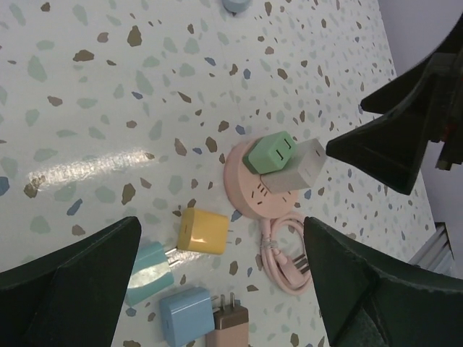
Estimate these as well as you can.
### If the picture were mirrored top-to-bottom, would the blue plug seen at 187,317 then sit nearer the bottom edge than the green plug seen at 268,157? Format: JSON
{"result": "no"}

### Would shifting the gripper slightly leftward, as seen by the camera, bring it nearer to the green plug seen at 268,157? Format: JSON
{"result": "no"}

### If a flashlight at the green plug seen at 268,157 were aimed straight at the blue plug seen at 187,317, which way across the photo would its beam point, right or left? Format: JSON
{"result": "left"}

